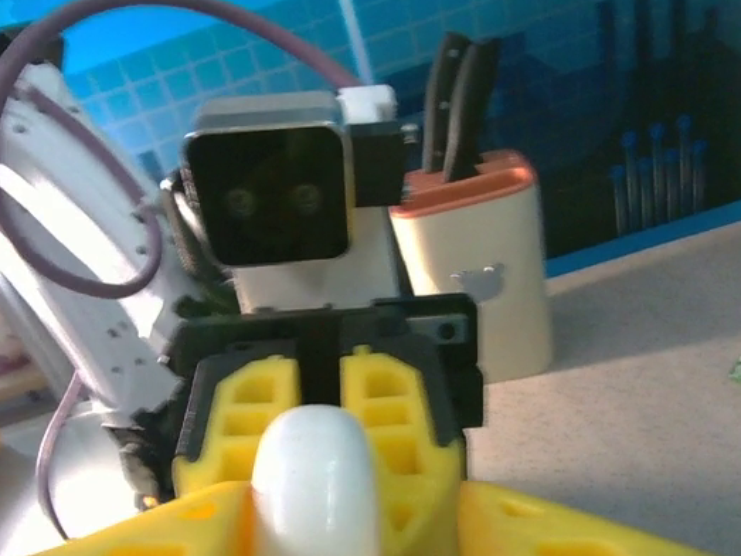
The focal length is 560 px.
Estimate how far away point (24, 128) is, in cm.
31.1
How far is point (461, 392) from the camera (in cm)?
17.8
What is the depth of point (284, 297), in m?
0.18
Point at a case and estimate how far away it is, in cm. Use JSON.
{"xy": [312, 512], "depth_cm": 7.9}
